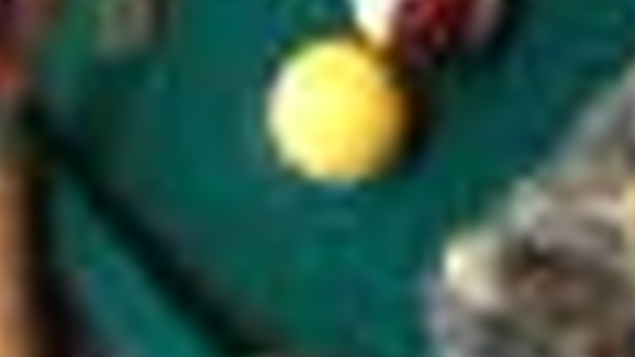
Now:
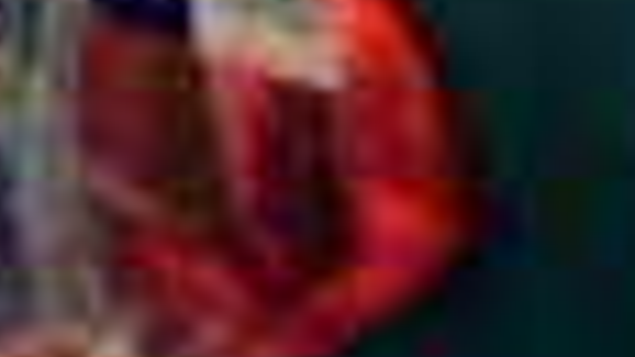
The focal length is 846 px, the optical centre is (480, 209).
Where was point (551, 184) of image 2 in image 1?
out of view
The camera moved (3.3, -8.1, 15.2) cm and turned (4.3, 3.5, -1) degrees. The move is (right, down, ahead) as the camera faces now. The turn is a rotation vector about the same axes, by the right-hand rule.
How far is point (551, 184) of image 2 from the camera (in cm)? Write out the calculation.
Same point in image 1: out of view, so can't triangulate
Depth by eye: about 16.4 cm
